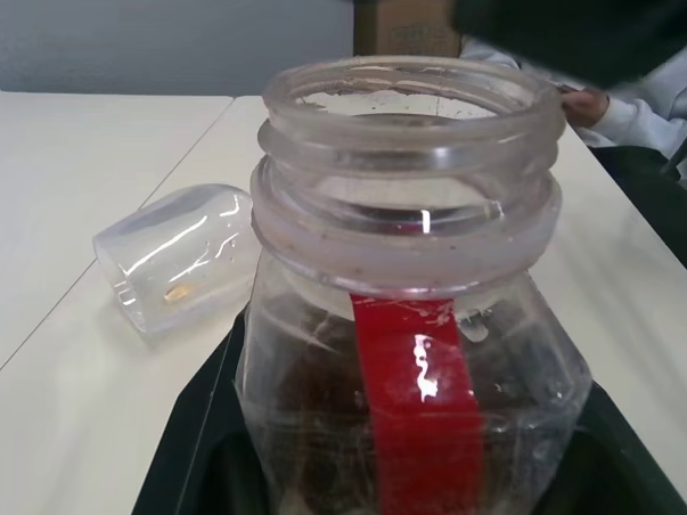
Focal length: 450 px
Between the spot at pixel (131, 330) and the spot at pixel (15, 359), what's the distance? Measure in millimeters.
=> 61 mm
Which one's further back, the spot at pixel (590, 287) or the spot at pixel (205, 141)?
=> The spot at pixel (205, 141)
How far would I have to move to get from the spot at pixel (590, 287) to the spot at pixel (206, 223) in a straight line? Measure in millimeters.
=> 235 mm
